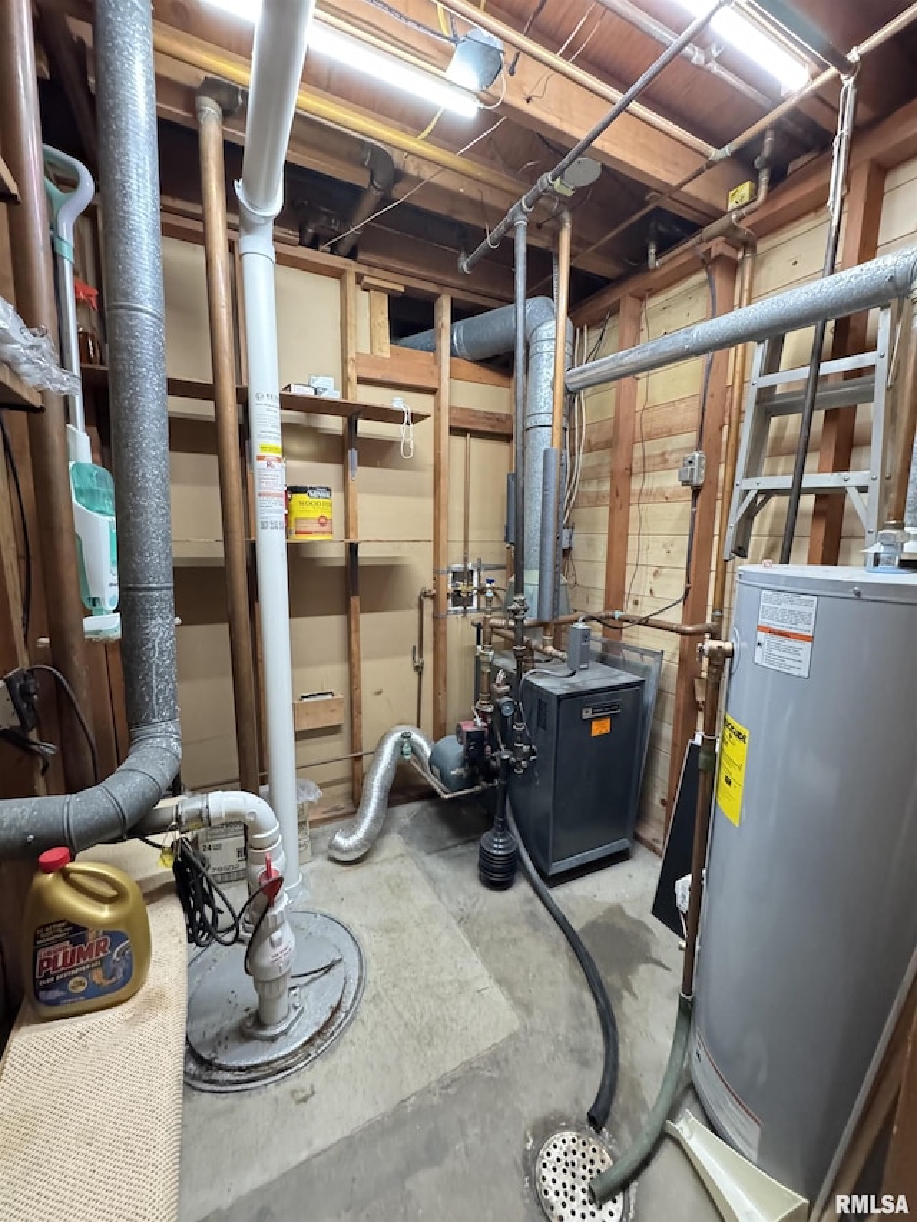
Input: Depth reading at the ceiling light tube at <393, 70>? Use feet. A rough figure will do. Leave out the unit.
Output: 5
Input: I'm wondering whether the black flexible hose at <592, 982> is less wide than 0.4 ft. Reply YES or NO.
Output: YES
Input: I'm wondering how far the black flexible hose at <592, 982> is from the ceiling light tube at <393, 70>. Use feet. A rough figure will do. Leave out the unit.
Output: 9
